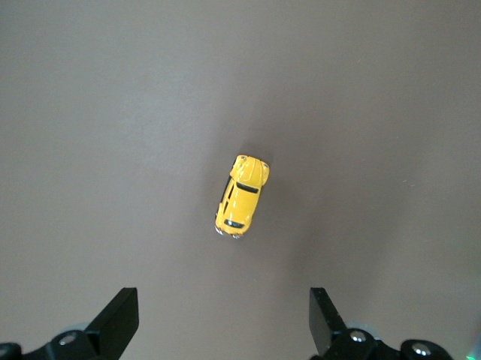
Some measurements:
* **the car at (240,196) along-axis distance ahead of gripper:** 20.7 centimeters
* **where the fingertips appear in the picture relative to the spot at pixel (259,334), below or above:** Above
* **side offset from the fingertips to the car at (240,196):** Right: 0.7 centimeters
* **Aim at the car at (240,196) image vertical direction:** Up
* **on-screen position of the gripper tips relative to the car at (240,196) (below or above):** Below
